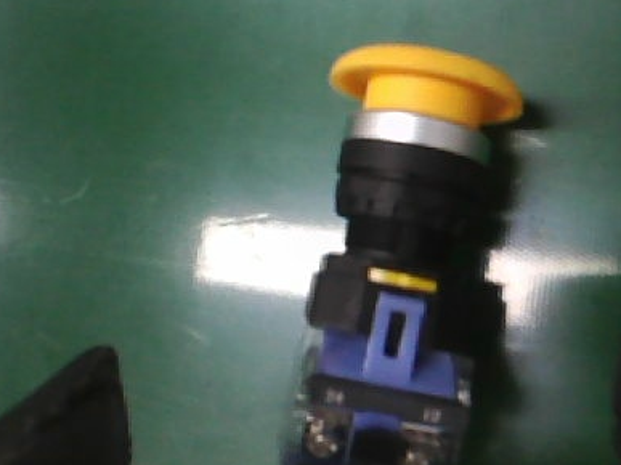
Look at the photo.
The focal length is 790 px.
Question: Estimate the camera's range to the spot at (150,196). [inches]
Answer: Approx. 8.1 inches

Question: What's the distance from my viewpoint to the button seen at (408,283), in inches?
Answer: Approx. 5.6 inches

Question: The spot at (572,223) further away than the spot at (61,331)? Return a boolean.
Answer: False

Question: What's the camera depth reading for the spot at (448,198), in inches?
Answer: Approx. 5.7 inches

Question: Check: the spot at (507,153) nearer than 3 inches to camera? Return a boolean.
Answer: False

Question: quick check: the spot at (527,347) or the spot at (114,63) closer to cam?
Answer: The spot at (527,347)

